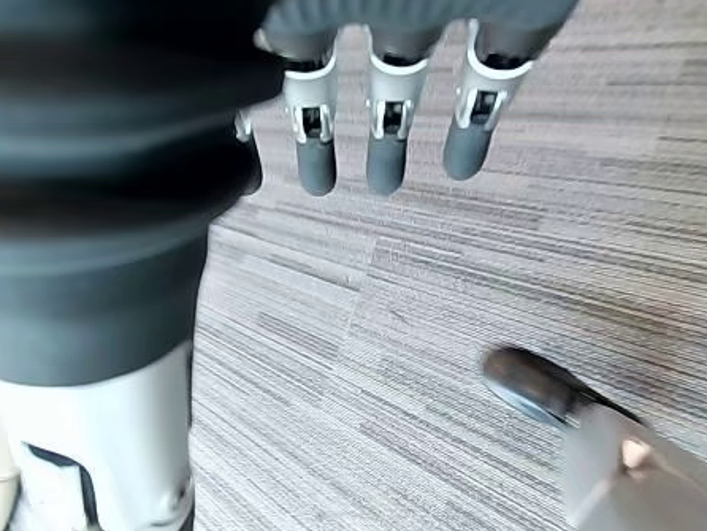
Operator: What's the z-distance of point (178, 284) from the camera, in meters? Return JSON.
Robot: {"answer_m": 0.060}
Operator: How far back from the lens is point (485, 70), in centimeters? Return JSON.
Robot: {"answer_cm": 14.4}
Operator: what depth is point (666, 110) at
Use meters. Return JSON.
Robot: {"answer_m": 0.594}
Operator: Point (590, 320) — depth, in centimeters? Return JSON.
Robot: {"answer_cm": 58.8}
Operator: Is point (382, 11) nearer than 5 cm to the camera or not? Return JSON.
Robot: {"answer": false}
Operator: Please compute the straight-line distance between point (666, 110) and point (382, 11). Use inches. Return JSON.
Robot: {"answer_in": 24.4}
